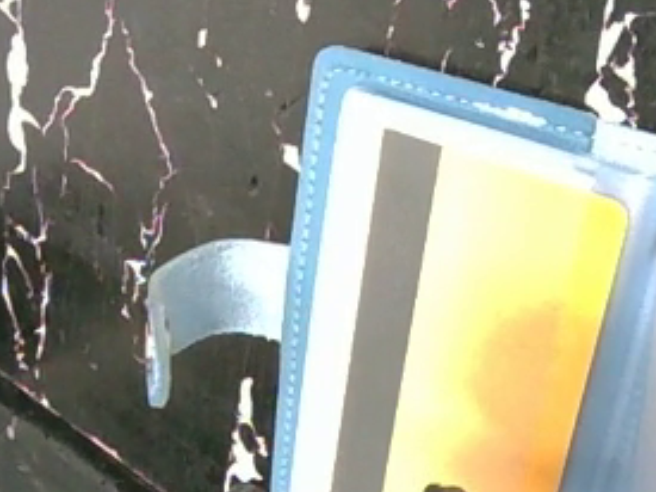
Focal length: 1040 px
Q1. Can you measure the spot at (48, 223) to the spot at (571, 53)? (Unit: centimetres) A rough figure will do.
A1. 16 cm

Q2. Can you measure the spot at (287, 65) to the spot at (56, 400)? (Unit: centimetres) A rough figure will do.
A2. 13 cm

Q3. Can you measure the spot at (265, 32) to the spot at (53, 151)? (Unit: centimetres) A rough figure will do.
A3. 8 cm

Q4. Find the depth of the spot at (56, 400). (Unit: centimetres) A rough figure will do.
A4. 29 cm

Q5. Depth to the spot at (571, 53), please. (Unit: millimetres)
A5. 172 mm

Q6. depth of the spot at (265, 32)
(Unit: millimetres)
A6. 217 mm

